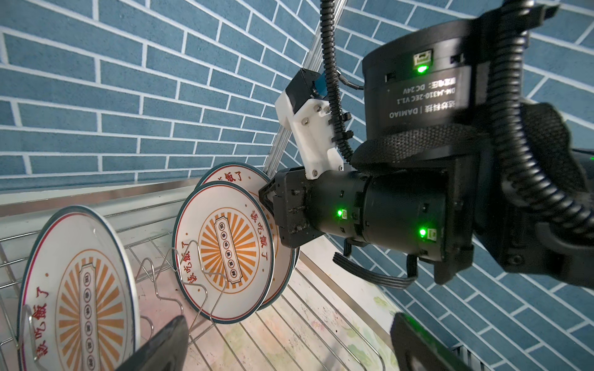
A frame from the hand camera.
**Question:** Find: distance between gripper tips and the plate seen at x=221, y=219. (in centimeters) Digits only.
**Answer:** 22.9

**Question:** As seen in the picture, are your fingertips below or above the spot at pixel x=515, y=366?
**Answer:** above

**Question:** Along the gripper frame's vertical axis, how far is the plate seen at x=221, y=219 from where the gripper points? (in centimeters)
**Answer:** down 6.7

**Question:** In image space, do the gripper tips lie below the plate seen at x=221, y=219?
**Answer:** yes

